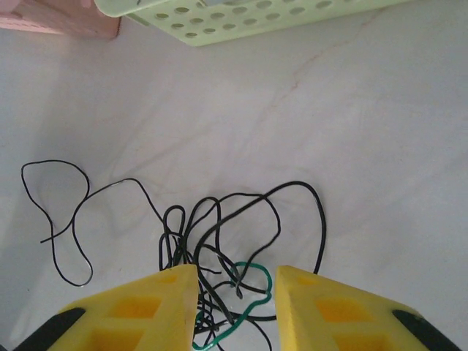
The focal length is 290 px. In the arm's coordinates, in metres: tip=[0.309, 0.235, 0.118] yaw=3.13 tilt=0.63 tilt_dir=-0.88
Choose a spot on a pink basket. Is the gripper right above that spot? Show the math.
Pink basket: pixel (74, 17)
Where the gripper would land: (303, 227)
Offset right in the picture: about -0.166 m
Offset up in the picture: about 0.153 m
Picture right, in the arm's axes = (cos(yaw), sin(yaw)) = (cos(3.13), sin(3.13)) = (-1.000, 0.012)
Picture up, in the arm's axes = (-sin(yaw), cos(yaw)) = (-0.012, -1.000)
Move = offset right * picture right + offset up * picture up = -0.166 * (-1.000, 0.012) + 0.153 * (-0.012, -1.000) = (0.164, -0.155) m
Target = tip + move = (0.309, 0.235) + (0.164, -0.155) = (0.473, 0.080) m
Distance to move = sqrt(0.164^2 + (-0.155)^2) = 0.226 m
Lined up (within 0.02 m)? 0.226 >= 0.02, so no
